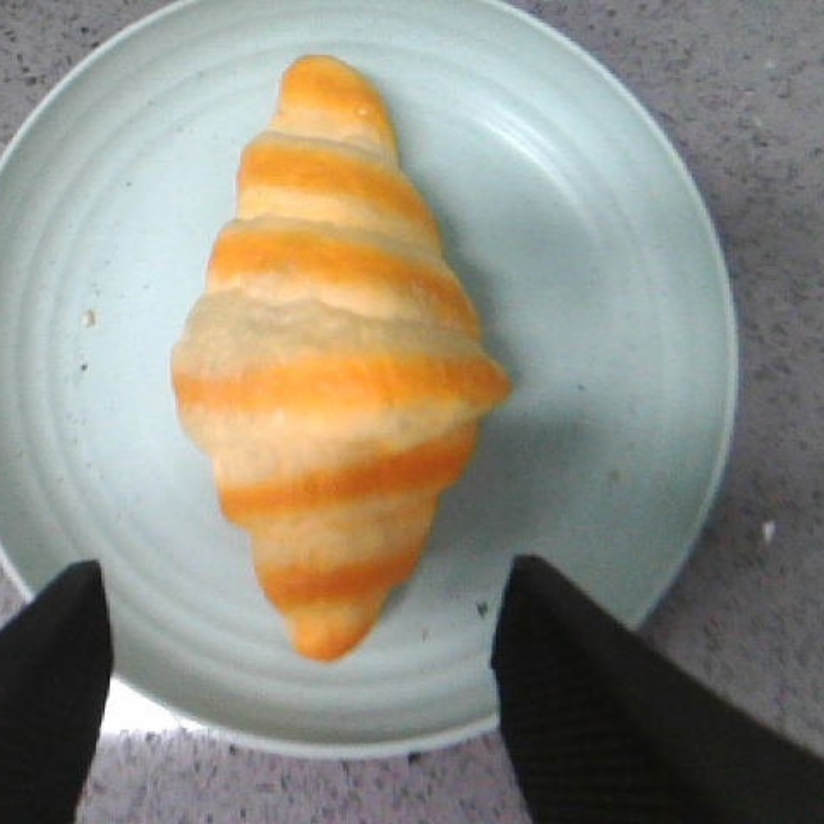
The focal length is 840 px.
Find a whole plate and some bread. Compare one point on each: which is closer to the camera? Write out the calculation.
Whole plate: at (579, 239), depth ≈ 24.2 cm
Bread: at (335, 378), depth ≈ 19.1 cm
Comparison: 19.1 < 24.2
Closer: bread
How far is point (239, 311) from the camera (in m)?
0.198
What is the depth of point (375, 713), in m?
0.217
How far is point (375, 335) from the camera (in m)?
0.193
